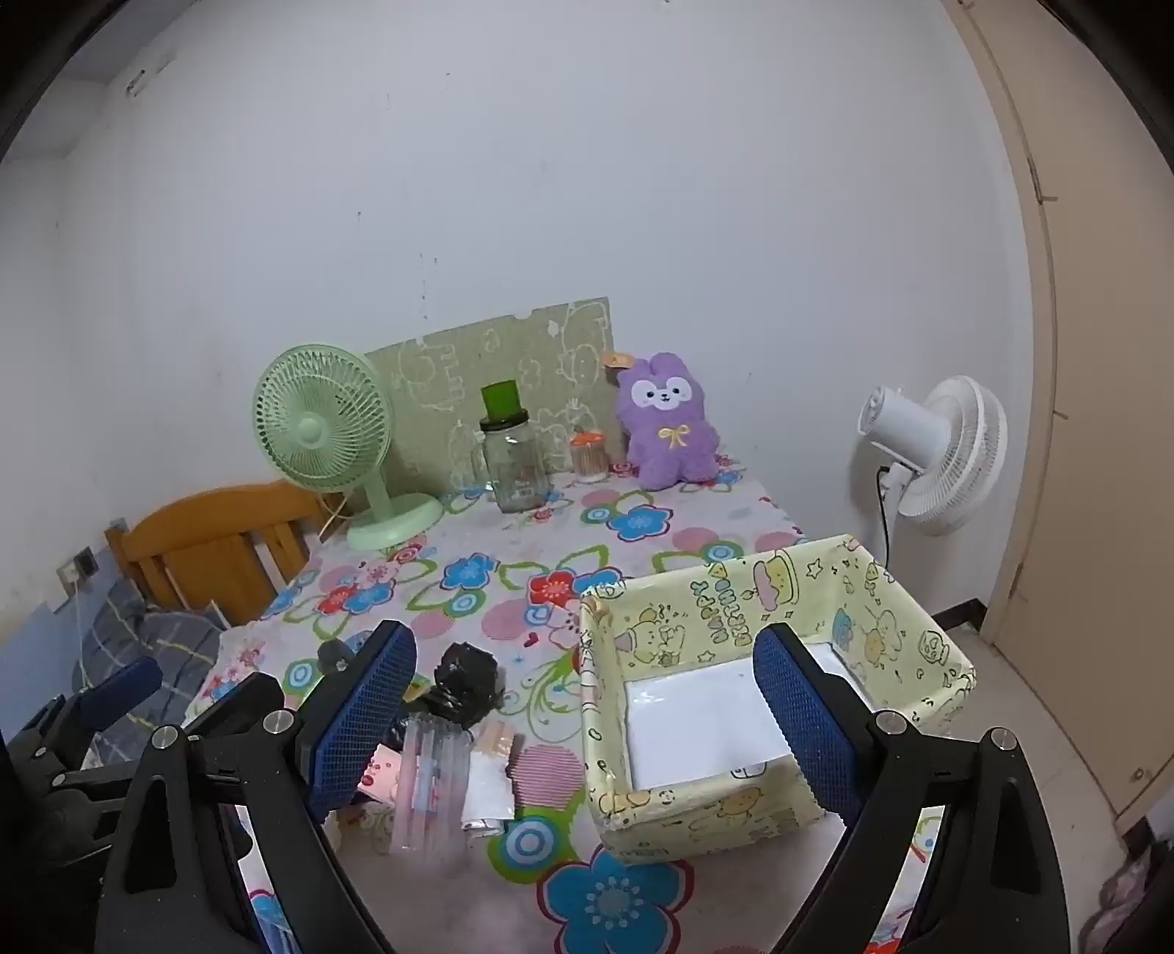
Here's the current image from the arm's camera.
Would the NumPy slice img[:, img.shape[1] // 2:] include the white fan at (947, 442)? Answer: yes
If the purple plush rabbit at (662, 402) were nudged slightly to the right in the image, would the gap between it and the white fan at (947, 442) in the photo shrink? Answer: yes
